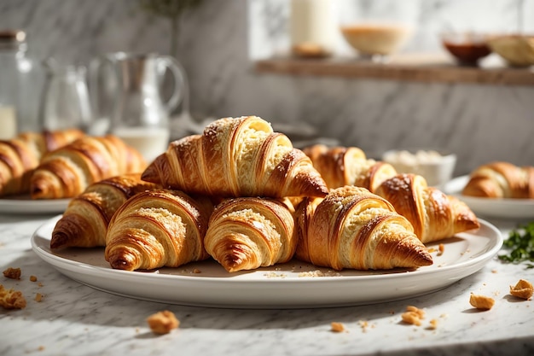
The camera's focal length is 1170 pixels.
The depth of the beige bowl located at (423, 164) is 1.414 m.
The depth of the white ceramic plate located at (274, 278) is 0.952 m.
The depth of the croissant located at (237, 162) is 1.029 m.
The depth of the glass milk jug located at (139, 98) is 1.635 m.
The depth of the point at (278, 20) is 2.031 m.
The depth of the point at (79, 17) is 2.057 m.
